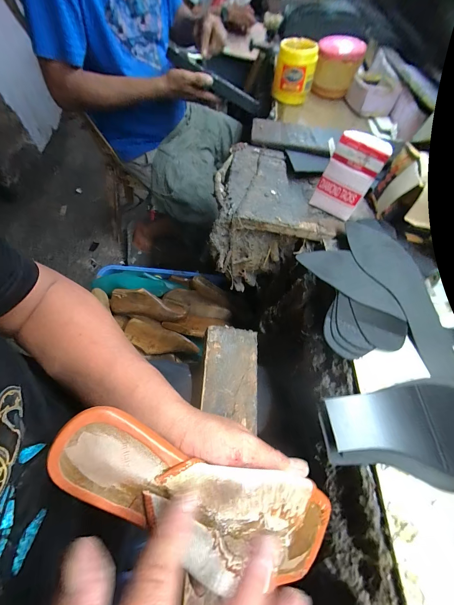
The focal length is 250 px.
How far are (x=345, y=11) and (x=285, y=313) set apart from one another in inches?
40.68

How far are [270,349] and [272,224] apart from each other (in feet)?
0.769

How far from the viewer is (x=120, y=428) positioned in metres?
0.186

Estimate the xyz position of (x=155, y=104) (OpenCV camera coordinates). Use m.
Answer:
(-0.201, -0.557, 0.705)

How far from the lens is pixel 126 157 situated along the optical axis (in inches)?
33.12

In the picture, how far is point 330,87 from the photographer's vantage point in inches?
25.21

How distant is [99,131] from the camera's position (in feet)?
2.482

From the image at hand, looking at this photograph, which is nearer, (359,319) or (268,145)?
(359,319)

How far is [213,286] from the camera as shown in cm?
82.7

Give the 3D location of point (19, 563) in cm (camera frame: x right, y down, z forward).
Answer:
(-15.2, 19.1, 18.4)

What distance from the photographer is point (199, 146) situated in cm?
91.7

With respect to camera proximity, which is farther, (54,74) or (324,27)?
(324,27)

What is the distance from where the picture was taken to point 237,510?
188 millimetres

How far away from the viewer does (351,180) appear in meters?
0.391

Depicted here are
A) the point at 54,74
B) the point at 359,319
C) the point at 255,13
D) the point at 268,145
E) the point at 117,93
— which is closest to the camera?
the point at 359,319

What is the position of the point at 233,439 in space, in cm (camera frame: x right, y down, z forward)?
(0.5, 11.5, 21.1)

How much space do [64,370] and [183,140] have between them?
0.821m

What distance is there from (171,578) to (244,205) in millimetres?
433

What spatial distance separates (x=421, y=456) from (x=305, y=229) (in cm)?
32.9

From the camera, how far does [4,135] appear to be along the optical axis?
3.883ft

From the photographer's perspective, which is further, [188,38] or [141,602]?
[188,38]

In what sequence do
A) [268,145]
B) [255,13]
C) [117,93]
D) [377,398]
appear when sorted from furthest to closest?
[255,13] > [117,93] > [268,145] > [377,398]

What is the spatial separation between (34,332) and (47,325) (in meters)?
0.014
